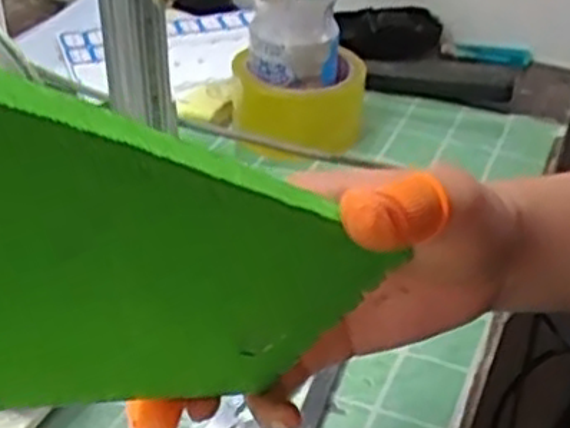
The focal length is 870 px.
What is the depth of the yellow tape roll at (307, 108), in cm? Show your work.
Opposite edges: (232, 101), (364, 101)
Actual size ≈ 9.3 cm
Apparent size = 364 − 232 = 132 px
Distance from the camera = focal length × actual size ÷ apparent size = 870 × 9.3 ÷ 132 = 61.3 cm
